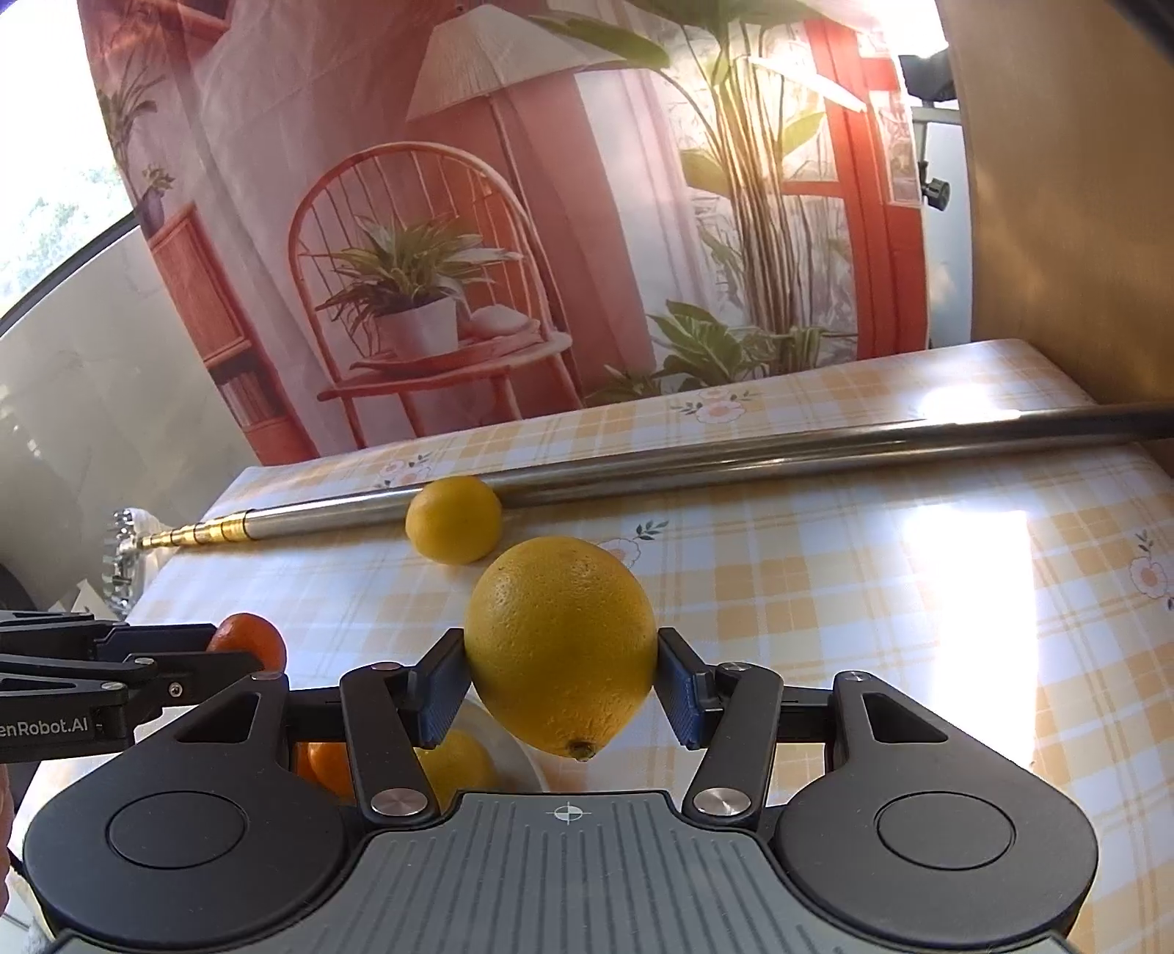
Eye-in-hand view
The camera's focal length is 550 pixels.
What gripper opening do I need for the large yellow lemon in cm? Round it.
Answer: 5
